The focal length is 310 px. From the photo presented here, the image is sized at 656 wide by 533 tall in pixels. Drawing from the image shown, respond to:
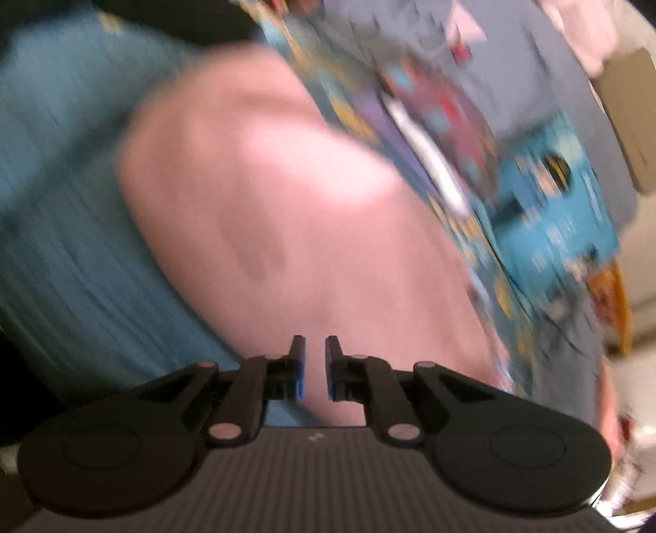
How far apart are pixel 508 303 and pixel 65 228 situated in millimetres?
737

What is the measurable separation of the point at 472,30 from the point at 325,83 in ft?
1.266

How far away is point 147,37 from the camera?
0.261 m

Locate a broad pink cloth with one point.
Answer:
(287, 230)

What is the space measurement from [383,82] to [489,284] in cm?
40.4

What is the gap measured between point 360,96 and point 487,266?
392 millimetres

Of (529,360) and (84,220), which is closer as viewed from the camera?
(84,220)

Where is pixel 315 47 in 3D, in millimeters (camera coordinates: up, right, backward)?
(464, 0, -515)

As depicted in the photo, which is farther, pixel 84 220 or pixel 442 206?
pixel 442 206

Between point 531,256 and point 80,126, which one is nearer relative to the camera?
point 80,126

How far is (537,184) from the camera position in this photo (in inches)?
20.38

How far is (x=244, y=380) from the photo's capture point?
8.5cm

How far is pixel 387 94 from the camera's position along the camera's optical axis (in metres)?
0.381

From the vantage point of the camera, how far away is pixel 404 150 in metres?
0.436

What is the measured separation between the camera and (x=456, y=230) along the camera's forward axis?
489 mm

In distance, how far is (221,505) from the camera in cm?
3.9

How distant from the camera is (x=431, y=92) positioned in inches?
15.34

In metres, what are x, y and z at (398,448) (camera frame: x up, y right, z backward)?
(-0.038, 0.018, -0.056)
